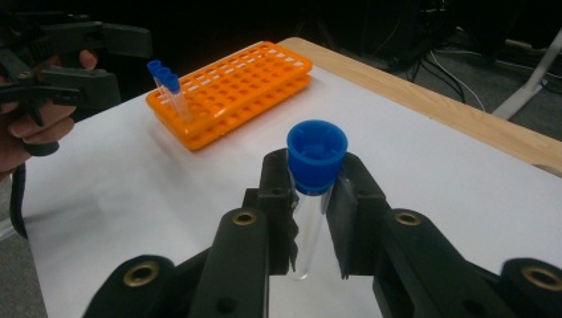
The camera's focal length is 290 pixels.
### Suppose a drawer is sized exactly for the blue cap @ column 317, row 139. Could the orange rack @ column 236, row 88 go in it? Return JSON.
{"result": "no"}

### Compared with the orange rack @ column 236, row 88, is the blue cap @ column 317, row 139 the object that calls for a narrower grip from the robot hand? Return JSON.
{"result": "yes"}

